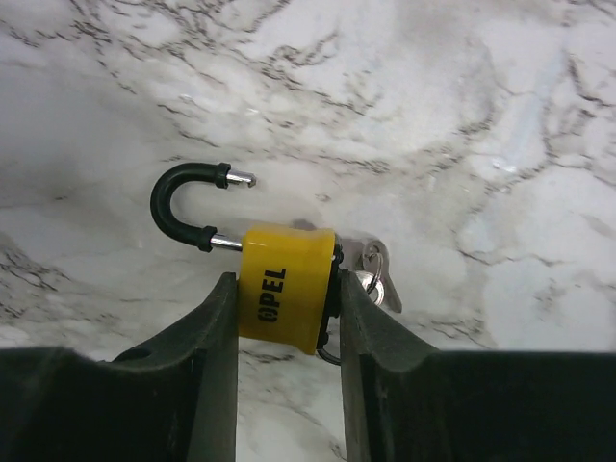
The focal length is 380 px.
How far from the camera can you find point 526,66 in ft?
0.550

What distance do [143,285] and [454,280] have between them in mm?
147

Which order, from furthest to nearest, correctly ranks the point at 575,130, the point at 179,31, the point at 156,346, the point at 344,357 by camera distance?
the point at 575,130 > the point at 179,31 > the point at 344,357 > the point at 156,346

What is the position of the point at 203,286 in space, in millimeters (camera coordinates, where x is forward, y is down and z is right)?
(174, 25, -49)

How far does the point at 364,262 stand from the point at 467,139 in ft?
0.240

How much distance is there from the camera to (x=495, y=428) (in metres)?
0.030

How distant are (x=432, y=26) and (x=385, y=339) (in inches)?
5.58

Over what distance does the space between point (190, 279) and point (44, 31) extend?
11.7 cm

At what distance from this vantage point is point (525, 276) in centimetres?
18.7

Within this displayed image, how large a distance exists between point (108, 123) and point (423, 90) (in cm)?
13.7

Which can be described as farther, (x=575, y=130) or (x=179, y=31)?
(x=575, y=130)

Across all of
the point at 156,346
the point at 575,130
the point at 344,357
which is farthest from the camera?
the point at 575,130

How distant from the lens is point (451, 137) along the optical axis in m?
0.171

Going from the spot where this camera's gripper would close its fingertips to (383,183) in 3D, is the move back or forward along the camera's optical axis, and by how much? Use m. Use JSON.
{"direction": "forward", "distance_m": 0.023}

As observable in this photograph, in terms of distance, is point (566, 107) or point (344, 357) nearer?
point (344, 357)

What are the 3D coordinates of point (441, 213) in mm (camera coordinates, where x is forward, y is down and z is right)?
(177, -9, 61)

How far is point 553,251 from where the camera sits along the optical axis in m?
0.185

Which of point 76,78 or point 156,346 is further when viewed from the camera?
point 76,78

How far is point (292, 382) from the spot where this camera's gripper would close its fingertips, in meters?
0.067

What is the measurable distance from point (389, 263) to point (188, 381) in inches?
4.99

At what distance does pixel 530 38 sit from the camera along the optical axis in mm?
166

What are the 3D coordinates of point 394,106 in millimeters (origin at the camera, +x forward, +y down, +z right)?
(166, -56, 37)

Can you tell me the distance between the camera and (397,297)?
7.19 inches

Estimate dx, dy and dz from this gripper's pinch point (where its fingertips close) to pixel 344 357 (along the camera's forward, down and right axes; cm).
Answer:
(-3.2, 1.9, 1.6)

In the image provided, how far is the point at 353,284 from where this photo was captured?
129mm

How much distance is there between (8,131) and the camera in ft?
0.510

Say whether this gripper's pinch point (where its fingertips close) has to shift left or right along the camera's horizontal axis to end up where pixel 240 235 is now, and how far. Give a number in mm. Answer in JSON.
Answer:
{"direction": "left", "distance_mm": 26}
